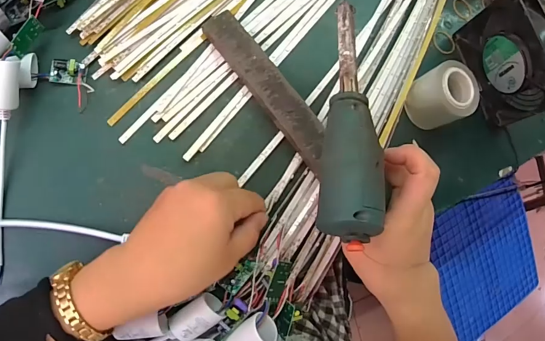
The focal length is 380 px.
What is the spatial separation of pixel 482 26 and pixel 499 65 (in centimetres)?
5.0

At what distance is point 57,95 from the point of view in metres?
0.30

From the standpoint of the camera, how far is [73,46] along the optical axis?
309mm

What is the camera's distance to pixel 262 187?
32.8 cm

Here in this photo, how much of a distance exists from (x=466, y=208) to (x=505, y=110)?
648mm

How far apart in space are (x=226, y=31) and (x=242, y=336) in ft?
0.85

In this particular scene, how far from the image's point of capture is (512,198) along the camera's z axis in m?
0.97

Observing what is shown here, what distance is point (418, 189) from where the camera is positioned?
9.75 inches

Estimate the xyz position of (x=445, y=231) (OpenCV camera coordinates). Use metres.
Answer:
(0.434, 0.158, 0.872)

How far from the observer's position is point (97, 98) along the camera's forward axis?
12.24 inches

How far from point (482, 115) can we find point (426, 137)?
0.09 meters

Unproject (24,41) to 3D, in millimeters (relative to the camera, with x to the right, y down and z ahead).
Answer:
(-221, -113, 273)

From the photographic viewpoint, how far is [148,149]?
1.037 feet

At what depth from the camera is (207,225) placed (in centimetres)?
23.8

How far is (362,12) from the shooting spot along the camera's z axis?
14.68 inches

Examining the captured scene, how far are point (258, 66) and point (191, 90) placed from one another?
63 millimetres

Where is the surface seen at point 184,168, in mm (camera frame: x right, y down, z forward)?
(-76, -1, 320)
